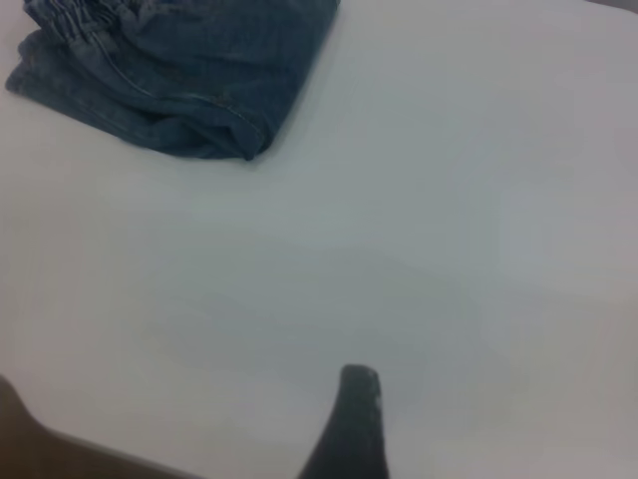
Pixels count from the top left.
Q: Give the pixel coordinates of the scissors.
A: I can't find the scissors in this picture.
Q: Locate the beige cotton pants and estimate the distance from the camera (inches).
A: I'd need a view that shows the beige cotton pants, and this one doesn't.
